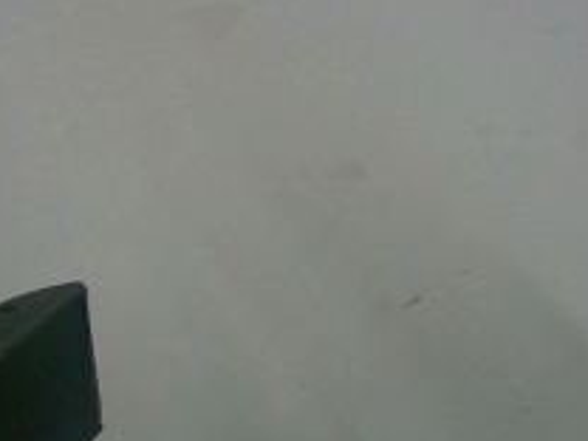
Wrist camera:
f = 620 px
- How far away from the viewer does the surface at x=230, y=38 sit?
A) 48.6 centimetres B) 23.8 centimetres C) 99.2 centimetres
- B
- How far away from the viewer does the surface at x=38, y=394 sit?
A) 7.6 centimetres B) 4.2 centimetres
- A
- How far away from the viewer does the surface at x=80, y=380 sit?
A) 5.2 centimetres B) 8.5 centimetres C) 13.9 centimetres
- B
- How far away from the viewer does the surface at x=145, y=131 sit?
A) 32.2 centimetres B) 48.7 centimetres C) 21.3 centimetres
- C
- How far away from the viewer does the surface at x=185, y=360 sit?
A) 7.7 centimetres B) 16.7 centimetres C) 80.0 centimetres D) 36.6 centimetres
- B
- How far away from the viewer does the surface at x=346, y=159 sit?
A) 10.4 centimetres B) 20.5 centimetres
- B
